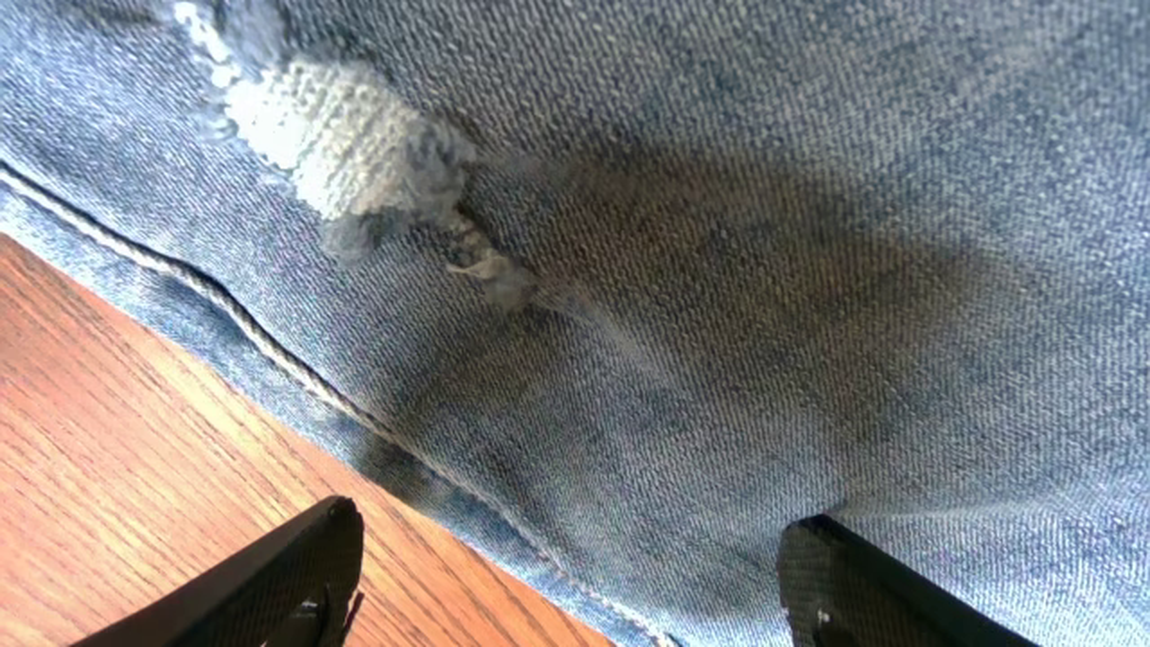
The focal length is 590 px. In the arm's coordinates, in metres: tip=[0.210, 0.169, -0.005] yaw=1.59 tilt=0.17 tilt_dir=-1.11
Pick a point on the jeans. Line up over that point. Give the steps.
Jeans: at (813, 189)
Spot straight below the gripper: (573, 522)
Gap right in the picture ≈ 0.027 m
Gap up in the picture ≈ 0.057 m
Picture right, in the arm's axes = (cos(yaw), sin(yaw)) = (cos(1.59), sin(1.59)) = (-0.019, 1.000)
Picture up, in the arm's axes = (-sin(yaw), cos(yaw)) = (-1.000, -0.019)
Move = gap right · picture right + gap up · picture up = 0.027 · (-0.019, 1.000) + 0.057 · (-1.000, -0.019) = (-0.058, 0.026) m
Target = tip + move = (0.210, 0.169) + (-0.058, 0.026) = (0.152, 0.195) m
Distance to move = √((-0.058)² + 0.026²) = 0.064 m
Lined up before moving (within 0.02 m)? 0.064 ≥ 0.02, so no
